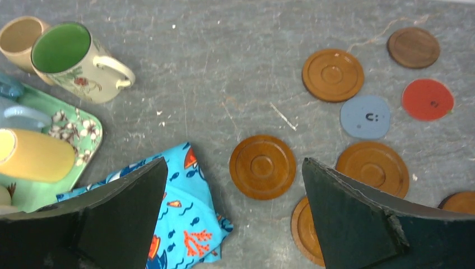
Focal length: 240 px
Using clock directions with 12 straight ahead, is the red coaster @ (428, 101) nearer 9 o'clock or 3 o'clock for someone in front of the camera facing it?
=> 9 o'clock
Sorting detections by x descending, would the green-lined mug come before or after an object sitting exactly at the image centre?
=> after
